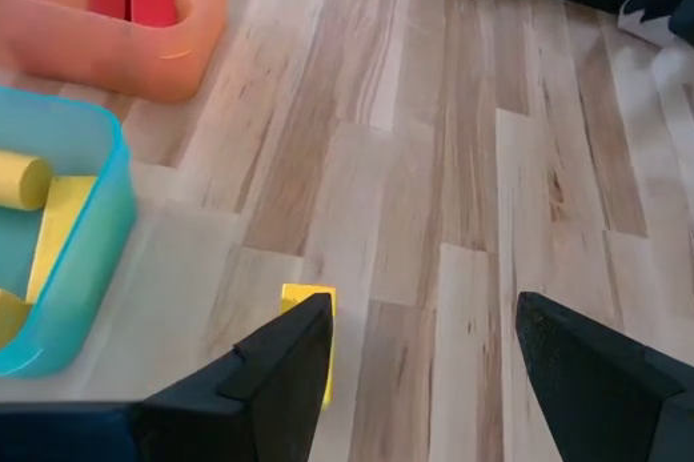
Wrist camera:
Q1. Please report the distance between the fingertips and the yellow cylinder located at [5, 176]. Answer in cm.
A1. ~24.1 centimetres

